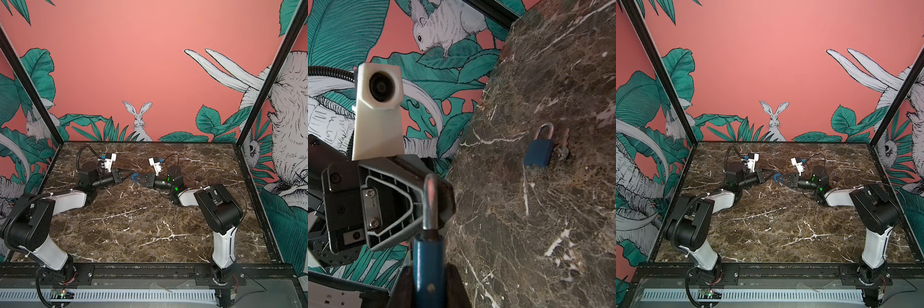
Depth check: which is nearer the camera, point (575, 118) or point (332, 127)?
point (575, 118)

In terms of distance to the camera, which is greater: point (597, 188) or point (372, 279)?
point (372, 279)

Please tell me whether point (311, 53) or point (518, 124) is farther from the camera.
point (311, 53)

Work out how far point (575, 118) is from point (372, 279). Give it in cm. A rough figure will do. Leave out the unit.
82

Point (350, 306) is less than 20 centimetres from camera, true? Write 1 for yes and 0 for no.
0

